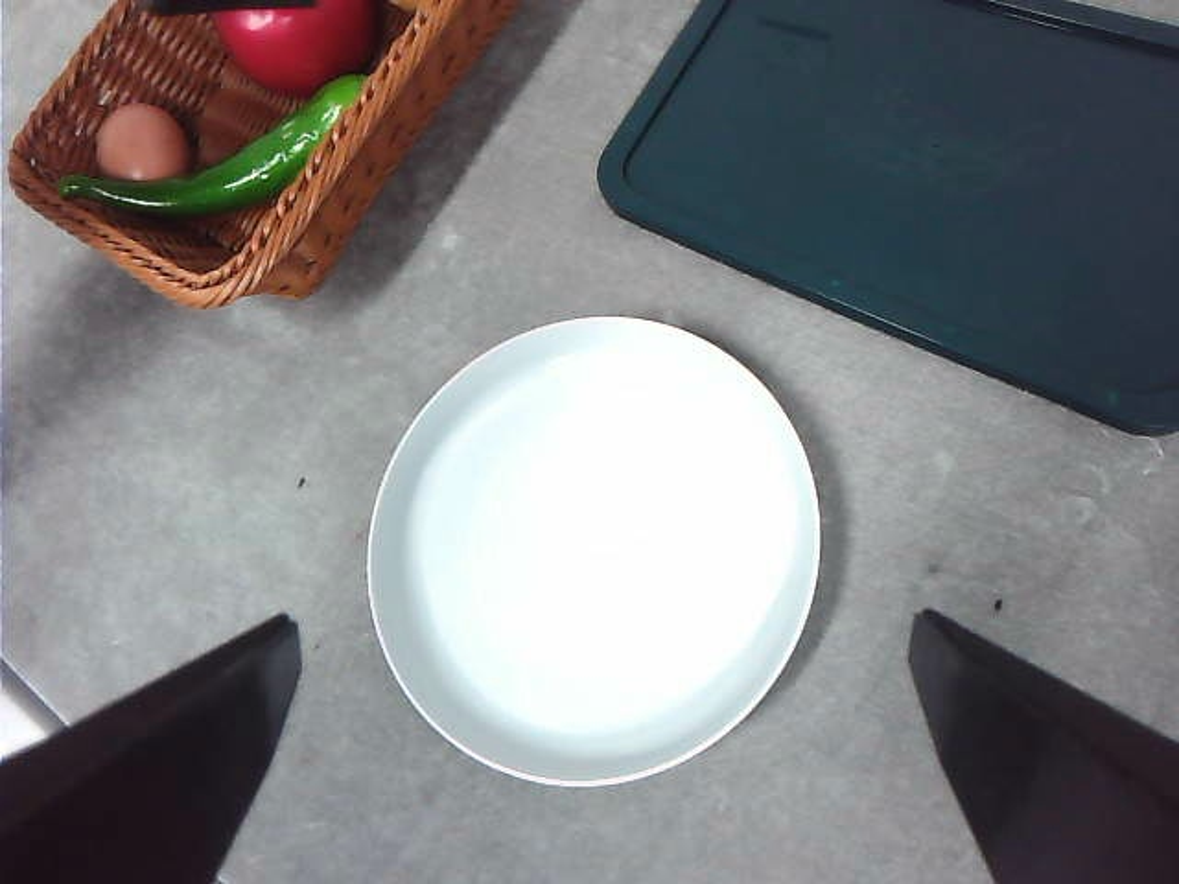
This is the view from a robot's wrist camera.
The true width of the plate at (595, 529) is 18.4 centimetres.
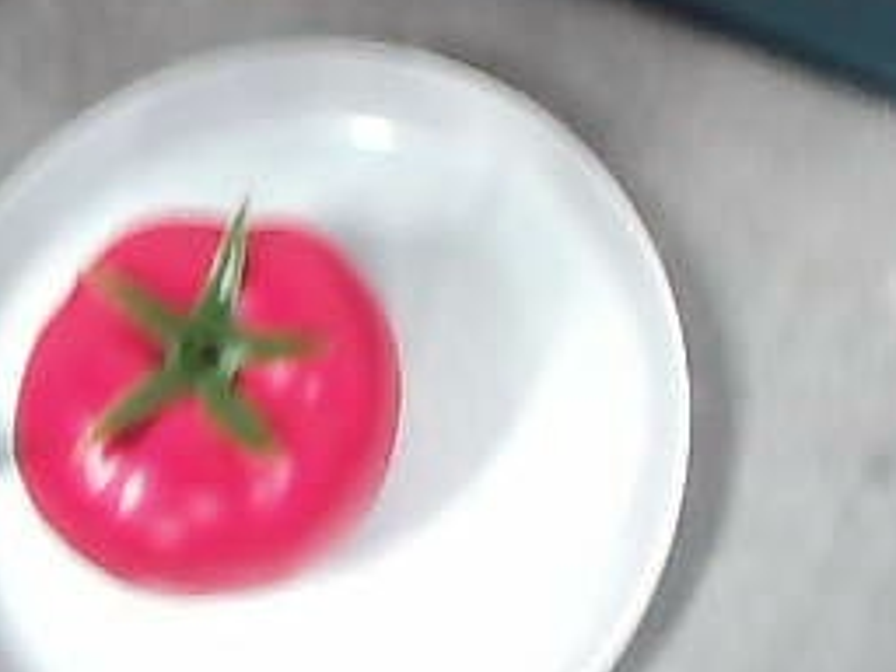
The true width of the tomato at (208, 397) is 7.9 centimetres.
